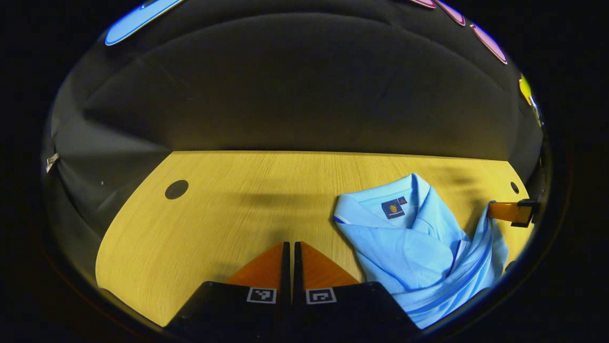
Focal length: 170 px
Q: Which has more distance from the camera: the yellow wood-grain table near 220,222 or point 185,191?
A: point 185,191
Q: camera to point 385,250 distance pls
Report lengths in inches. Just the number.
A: 5.9
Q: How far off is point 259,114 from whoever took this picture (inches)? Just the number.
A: 9.3
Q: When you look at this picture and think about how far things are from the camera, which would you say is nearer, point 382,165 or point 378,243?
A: point 378,243
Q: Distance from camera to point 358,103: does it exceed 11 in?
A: No.
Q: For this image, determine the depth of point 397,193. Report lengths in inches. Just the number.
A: 8.7
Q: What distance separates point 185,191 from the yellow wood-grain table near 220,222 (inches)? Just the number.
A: 4.4
